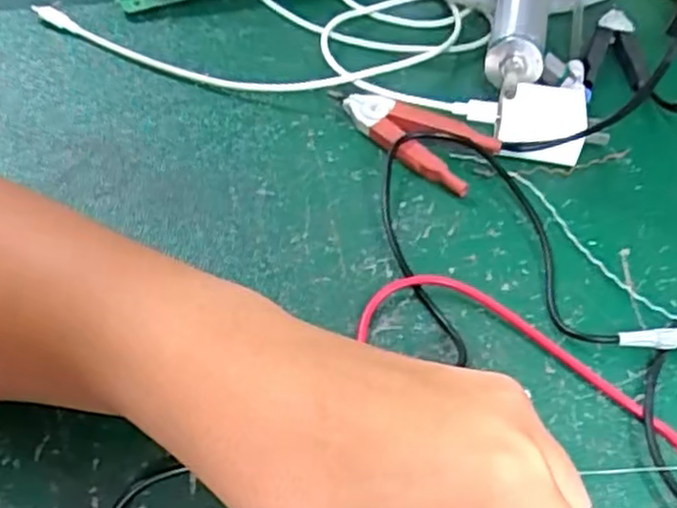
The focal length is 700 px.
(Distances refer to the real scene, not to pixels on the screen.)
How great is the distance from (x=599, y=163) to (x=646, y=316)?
4.39 inches

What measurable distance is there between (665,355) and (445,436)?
0.173 m

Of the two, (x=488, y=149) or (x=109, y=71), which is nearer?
(x=488, y=149)

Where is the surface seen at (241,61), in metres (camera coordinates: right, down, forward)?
(-0.057, -0.112, 0.439)

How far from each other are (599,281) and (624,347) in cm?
4.3

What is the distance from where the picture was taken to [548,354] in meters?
0.301

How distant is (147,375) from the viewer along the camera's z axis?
0.614 ft

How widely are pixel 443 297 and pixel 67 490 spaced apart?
176 mm

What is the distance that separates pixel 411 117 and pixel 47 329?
0.245 m

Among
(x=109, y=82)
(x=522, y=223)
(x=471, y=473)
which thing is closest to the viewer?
(x=471, y=473)

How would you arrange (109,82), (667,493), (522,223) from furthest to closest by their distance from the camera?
(109,82) > (522,223) > (667,493)

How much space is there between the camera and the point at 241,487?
0.177 m

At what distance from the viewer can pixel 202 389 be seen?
0.184m

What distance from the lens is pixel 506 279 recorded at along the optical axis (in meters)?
0.331

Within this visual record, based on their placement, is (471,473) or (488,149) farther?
(488,149)

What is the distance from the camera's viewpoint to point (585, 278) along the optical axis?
337 mm

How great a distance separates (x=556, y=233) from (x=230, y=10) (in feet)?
0.872

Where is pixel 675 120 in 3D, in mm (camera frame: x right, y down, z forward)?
(202, -78, 424)

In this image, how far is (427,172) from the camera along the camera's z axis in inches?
14.86

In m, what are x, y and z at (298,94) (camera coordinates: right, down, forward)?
(-0.022, -0.088, 0.413)

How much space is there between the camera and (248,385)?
0.184m

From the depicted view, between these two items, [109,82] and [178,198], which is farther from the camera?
[109,82]

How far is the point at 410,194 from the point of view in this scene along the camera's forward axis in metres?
0.370
